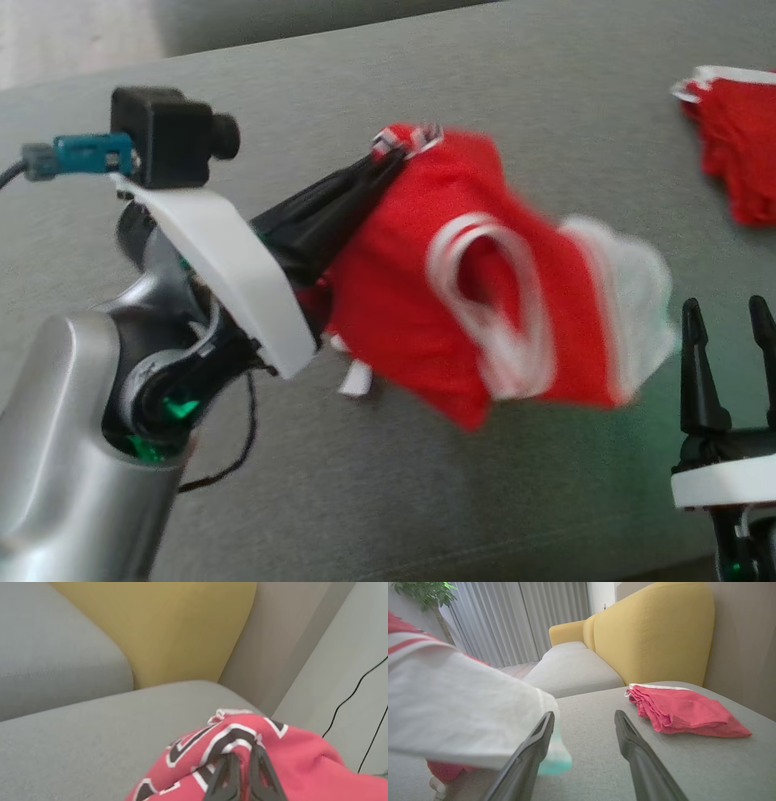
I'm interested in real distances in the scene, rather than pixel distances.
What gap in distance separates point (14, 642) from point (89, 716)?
0.261 meters

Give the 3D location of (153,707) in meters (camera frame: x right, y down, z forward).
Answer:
(-0.075, 0.032, 0.531)

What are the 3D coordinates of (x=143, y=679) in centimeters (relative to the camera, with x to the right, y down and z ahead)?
(-14.4, -3.2, 82.6)

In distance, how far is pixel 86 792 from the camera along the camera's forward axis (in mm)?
332

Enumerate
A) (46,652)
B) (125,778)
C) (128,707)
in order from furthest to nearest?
(46,652), (128,707), (125,778)

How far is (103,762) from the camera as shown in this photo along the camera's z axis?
379 mm

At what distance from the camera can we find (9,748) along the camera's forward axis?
0.363 m

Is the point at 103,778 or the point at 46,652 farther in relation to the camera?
the point at 46,652

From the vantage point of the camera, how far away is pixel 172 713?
1.751 ft

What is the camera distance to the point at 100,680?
26.98 inches

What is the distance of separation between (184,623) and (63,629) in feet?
0.915

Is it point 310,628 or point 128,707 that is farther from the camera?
point 310,628

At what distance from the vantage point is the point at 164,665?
0.786 metres

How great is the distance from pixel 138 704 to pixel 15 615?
35.9 centimetres

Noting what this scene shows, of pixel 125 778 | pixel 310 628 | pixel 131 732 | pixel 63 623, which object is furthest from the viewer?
pixel 310 628

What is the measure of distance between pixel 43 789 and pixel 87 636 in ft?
1.570

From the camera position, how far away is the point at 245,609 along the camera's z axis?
82.5 cm

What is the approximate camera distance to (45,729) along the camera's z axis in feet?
1.341

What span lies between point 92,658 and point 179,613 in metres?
0.233

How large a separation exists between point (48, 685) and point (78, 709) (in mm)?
171

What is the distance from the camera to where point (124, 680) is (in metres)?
0.738

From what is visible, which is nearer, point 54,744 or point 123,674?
point 54,744

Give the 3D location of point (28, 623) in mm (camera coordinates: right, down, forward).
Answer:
(-349, -140, 657)
